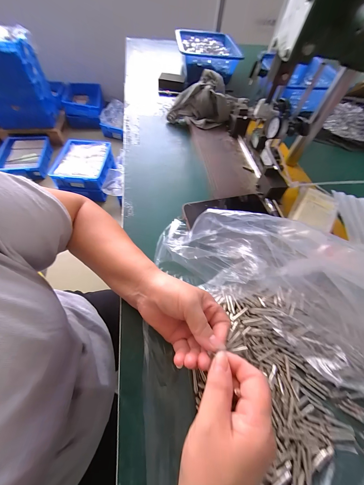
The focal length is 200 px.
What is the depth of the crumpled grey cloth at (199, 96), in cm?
57.7
